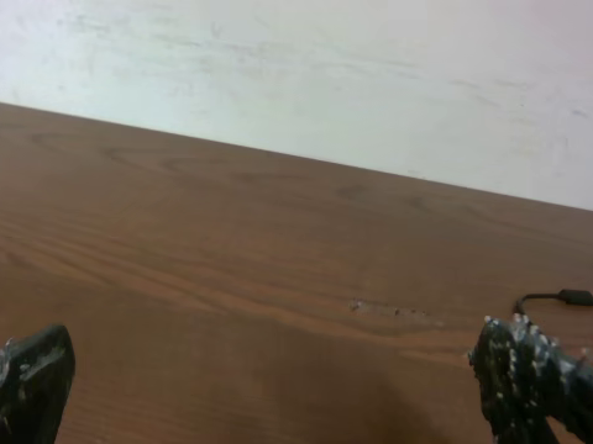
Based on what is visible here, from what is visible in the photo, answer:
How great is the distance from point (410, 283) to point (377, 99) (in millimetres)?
283

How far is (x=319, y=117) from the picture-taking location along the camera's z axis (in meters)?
0.586

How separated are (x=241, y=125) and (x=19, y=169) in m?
0.304

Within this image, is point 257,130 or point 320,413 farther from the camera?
point 257,130

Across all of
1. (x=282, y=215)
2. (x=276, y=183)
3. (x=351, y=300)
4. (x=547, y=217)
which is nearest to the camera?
(x=351, y=300)

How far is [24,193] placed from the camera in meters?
0.424

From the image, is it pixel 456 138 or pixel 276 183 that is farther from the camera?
pixel 456 138

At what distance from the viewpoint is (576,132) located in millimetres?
557

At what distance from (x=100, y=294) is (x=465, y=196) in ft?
1.597

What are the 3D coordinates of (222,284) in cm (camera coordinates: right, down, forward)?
(-6.6, 5.6, 35.4)

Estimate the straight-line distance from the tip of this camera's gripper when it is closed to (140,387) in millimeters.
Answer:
204

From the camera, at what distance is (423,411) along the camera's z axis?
11.04 inches

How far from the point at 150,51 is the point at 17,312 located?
1.380 feet

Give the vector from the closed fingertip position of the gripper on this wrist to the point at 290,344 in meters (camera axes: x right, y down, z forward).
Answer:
(0.003, 0.060, 0.216)

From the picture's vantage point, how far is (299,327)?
1.072ft

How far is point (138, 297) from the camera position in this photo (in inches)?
12.73

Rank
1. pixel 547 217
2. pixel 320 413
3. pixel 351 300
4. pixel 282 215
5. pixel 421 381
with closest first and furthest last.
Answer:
1. pixel 320 413
2. pixel 421 381
3. pixel 351 300
4. pixel 282 215
5. pixel 547 217

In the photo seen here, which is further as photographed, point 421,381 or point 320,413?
point 421,381

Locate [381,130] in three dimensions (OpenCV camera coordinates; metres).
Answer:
(0.120, -0.132, 0.585)

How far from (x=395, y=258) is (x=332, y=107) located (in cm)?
25.5

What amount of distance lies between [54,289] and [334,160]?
422 millimetres

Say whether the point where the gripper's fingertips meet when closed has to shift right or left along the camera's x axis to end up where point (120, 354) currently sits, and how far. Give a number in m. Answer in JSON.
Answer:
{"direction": "left", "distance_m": 0.118}

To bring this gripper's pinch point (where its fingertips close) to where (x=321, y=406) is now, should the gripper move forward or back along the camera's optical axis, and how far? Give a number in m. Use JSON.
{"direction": "forward", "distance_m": 0.176}

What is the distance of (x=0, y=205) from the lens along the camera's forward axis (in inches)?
15.66

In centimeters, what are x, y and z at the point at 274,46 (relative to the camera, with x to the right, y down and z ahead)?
(-3.1, -24.0, 54.3)

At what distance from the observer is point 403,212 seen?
517mm

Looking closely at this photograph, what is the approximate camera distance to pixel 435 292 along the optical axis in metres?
0.392
